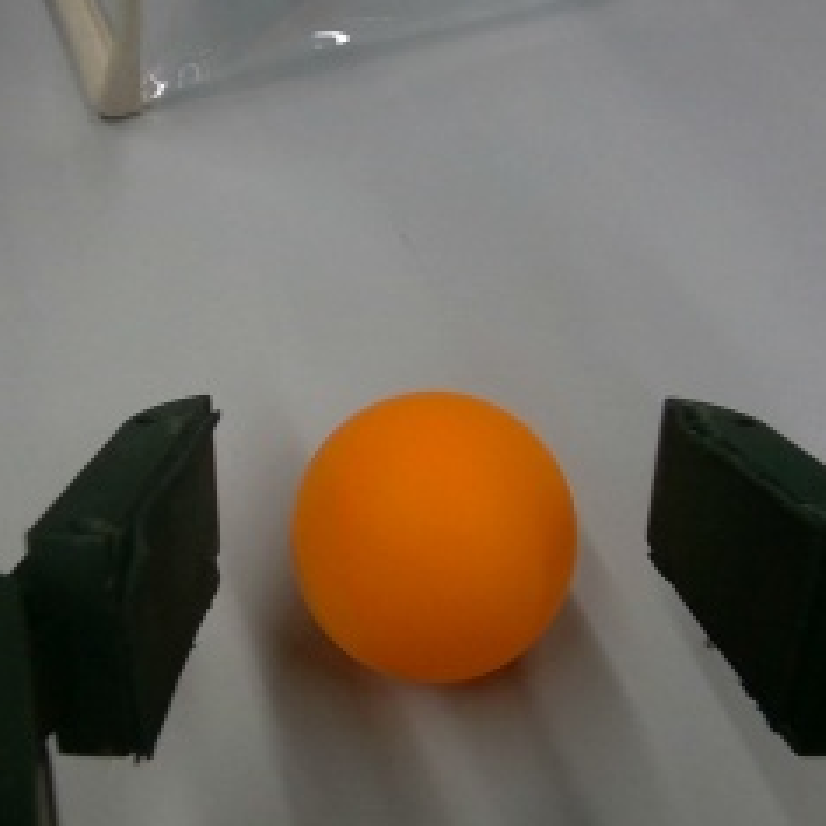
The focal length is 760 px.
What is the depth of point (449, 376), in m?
0.14
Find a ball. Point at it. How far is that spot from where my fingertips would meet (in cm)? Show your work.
Where the fingertips would meet: pixel (432, 463), depth ~ 11.2 cm
Ball: pixel (435, 533), depth ~ 9.2 cm
Ahead = object depth - fingertip depth = 9.2 - 11.2 = -2.0 cm
Right of the fingertips ~ -0.1 cm
Down from the fingertips ~ 0.7 cm
Distance = sqrt(ahead**2 + right**2 + down**2) = sqrt((-2.0)**2 + (-0.1)**2 + 0.7**2) = 2.1 cm
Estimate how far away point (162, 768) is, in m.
0.11
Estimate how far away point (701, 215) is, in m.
0.16
